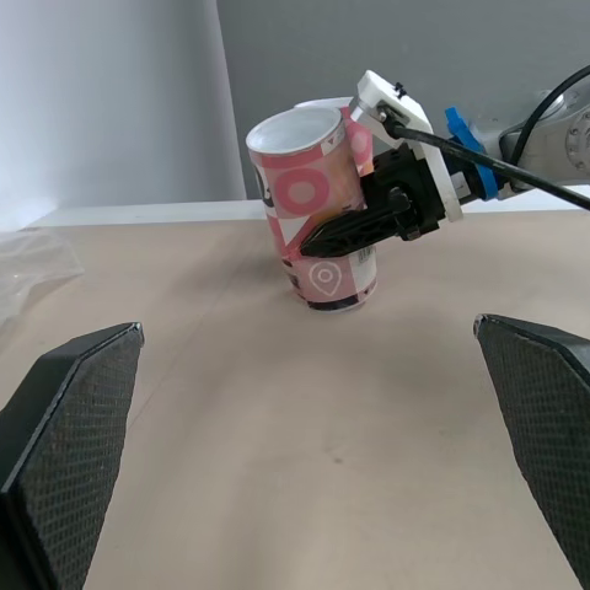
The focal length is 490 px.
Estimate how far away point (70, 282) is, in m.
0.485
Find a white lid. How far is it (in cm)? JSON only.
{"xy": [290, 132], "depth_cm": 33.3}
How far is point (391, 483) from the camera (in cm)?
23.6
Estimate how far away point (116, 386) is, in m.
0.087
